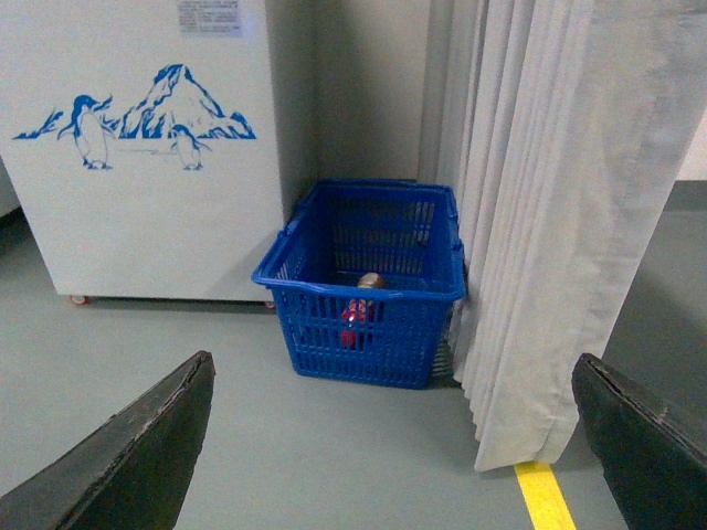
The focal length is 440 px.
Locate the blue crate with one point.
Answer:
(331, 287)

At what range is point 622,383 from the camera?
8.7 centimetres

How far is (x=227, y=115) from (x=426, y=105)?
0.534 meters

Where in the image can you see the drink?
(356, 313)

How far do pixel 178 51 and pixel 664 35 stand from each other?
619mm

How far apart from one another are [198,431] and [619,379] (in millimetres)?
87

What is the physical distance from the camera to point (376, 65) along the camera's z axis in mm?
1064

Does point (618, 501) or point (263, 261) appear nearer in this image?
point (618, 501)

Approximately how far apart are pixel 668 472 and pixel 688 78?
0.403 meters

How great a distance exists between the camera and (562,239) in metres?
0.435

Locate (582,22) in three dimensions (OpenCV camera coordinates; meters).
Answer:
(0.185, -0.201, 0.353)

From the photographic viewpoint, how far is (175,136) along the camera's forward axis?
729 millimetres

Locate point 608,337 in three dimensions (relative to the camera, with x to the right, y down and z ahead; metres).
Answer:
(0.287, 0.076, 0.493)

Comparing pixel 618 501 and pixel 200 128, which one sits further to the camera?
pixel 200 128

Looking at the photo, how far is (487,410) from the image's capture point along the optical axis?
613 mm

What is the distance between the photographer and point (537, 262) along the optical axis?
0.456 m

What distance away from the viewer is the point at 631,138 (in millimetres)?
386

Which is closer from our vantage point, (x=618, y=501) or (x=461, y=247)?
(x=618, y=501)

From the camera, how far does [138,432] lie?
7.3 centimetres
